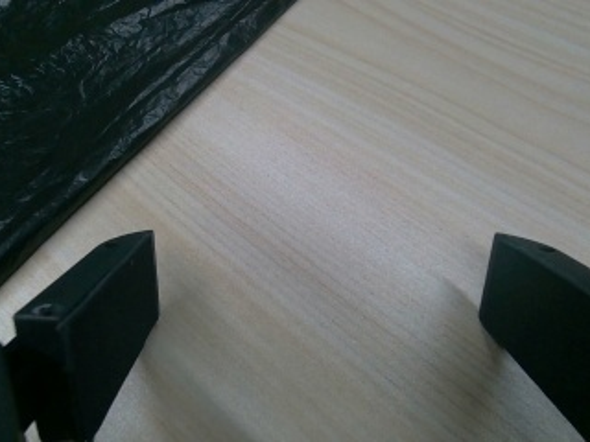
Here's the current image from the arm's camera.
What depth would a depth sensor at the camera report for the bag at (28, 118)?
[1] 13.0 centimetres
[2] 7.3 centimetres
=> 1
What depth would a depth sensor at the camera report for the surface at (292, 109)?
[1] 13.7 centimetres
[2] 19.7 centimetres
[3] 6.7 centimetres
[4] 9.6 centimetres
=> 1
What depth would a depth sensor at the camera report for the surface at (83, 347)?
[1] 5.9 centimetres
[2] 3.8 centimetres
=> 1
What depth would a depth sensor at the camera report for the surface at (80, 174)?
[1] 12.0 centimetres
[2] 18.7 centimetres
=> 1
What depth would a depth sensor at the camera report for the surface at (187, 330)?
[1] 5.8 centimetres
[2] 10.0 centimetres
=> 2
What depth would a depth sensor at the camera report for the surface at (386, 302)?
[1] 10.6 centimetres
[2] 22.3 centimetres
=> 1
